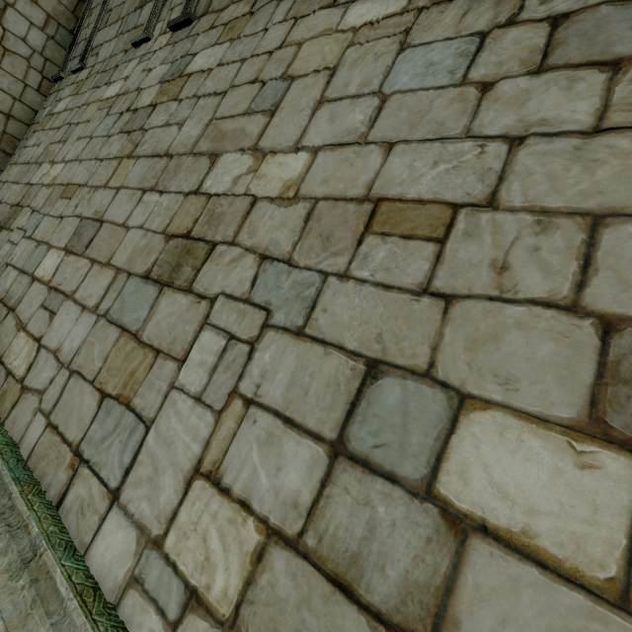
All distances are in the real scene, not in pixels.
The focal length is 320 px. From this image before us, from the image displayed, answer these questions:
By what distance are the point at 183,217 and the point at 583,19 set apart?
2.35 meters

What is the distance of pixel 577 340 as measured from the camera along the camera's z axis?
3.18ft

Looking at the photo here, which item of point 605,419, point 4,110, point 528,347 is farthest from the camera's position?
point 4,110

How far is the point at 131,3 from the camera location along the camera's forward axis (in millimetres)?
5066

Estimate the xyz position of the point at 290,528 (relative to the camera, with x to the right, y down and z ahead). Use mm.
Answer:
(-90, 761, 1130)

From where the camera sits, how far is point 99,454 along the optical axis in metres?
1.71

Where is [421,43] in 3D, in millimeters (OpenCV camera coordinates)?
(595, -1540, 1789)

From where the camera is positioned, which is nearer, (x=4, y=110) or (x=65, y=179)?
(x=65, y=179)

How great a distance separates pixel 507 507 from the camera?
89 cm

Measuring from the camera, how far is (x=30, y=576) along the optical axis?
4.63ft

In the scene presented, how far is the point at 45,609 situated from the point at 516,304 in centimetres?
220

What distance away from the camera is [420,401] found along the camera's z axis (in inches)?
43.0

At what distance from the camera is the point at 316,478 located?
1.16m

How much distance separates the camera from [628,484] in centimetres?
80

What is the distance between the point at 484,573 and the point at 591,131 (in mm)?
1542

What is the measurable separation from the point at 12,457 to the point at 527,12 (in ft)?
12.4

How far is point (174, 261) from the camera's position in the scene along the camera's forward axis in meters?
2.10

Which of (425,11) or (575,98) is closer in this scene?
(575,98)

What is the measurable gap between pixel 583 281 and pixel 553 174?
45cm

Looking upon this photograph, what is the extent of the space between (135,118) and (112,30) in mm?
3499

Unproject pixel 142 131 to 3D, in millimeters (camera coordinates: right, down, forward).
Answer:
(-1751, -1861, 3193)

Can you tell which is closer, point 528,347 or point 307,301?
point 528,347

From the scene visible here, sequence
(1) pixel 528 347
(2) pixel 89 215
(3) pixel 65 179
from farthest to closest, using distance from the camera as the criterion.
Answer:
(3) pixel 65 179 > (2) pixel 89 215 > (1) pixel 528 347
